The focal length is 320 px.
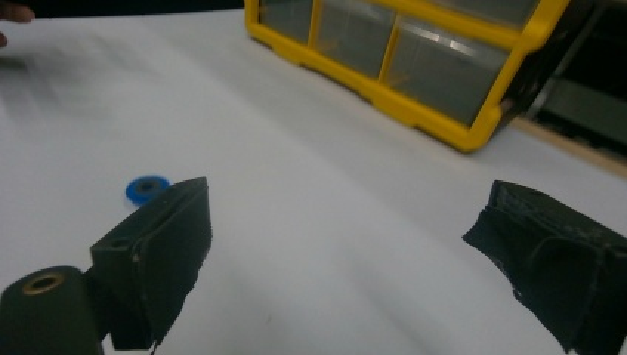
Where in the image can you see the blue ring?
(148, 187)

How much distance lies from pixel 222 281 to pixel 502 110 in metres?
0.294

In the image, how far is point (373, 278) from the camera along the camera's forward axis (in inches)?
8.09

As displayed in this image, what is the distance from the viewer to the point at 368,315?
186 mm

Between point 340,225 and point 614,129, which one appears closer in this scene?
point 340,225

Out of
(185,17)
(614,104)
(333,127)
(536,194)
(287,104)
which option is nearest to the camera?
(536,194)

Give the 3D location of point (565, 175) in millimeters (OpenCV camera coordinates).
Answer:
(265, -2, 335)

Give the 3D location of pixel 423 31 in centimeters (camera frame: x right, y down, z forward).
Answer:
(11.0, -14.4, 31.7)

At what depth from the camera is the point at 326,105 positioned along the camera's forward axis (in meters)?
0.378

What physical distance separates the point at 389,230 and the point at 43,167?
0.864 ft

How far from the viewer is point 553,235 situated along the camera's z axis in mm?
68

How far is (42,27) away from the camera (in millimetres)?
431

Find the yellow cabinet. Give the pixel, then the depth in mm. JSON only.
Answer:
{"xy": [413, 67], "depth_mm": 347}

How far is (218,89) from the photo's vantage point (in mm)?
369

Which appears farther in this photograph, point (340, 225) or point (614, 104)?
point (614, 104)

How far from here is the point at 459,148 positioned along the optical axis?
346 millimetres

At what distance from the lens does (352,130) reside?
34.2 cm

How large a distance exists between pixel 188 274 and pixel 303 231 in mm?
151

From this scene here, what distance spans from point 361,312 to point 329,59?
335mm
